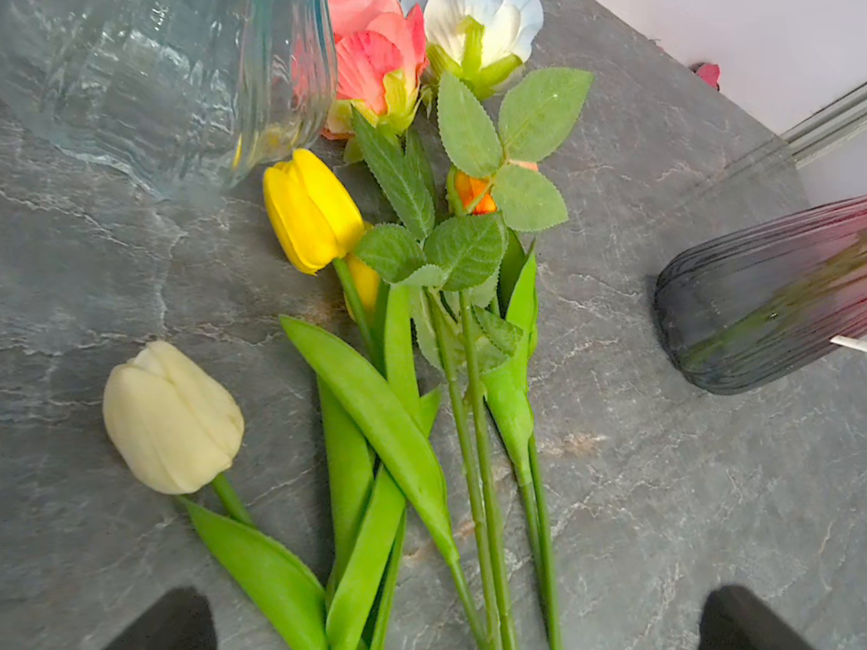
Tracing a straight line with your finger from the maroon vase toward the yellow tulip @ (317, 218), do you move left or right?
left

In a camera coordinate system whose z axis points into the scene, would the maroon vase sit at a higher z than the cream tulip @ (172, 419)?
yes

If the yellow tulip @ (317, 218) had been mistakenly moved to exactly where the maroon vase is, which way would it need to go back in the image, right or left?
left

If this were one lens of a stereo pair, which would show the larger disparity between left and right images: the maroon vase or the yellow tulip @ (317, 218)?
the yellow tulip

